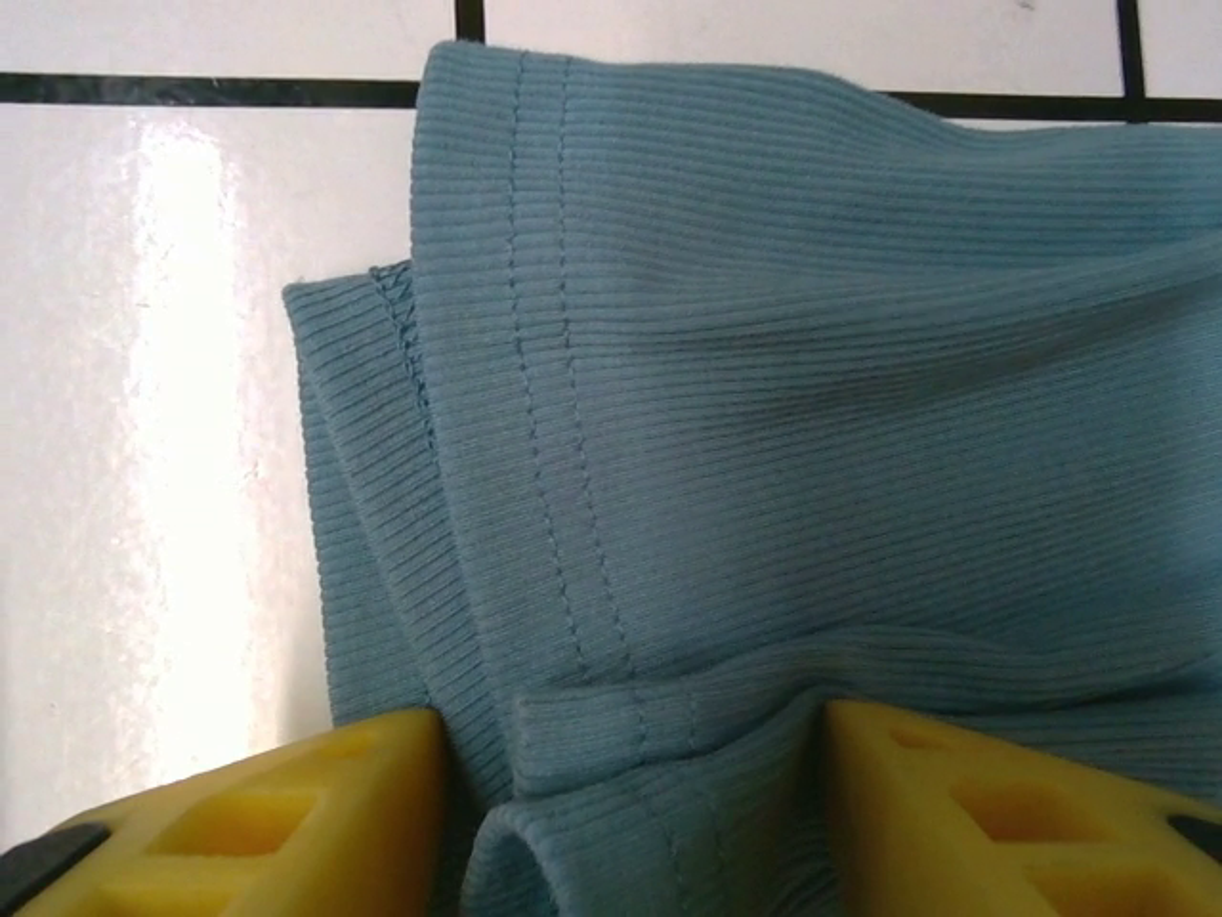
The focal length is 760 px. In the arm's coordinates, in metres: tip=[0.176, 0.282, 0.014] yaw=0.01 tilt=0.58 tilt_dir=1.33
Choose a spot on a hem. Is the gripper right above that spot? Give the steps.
Hem: at (631, 717)
Where the gripper would land: (627, 745)
Offset right in the image ≈ -0.002 m
Offset up in the image ≈ 0.006 m
Image right, in the arm's axes = (cos(yaw), sin(yaw)) = (cos(0.01), sin(0.01)) = (1.000, 0.010)
Image up, in the arm's axes = (-sin(yaw), cos(yaw)) = (-0.010, 1.000)
Move = offset right * image right + offset up * image up = -0.002 * (1.000, 0.010) + 0.006 * (-0.010, 1.000) = (-0.002, 0.006) m
Target = tip + move = (0.176, 0.282) + (-0.002, 0.006) = (0.174, 0.288) m
Length of the move = sqrt((-0.002)^2 + 0.006^2) = 0.006 m
Lined up (within 0.02 m)? 0.006 < 0.02, so yes
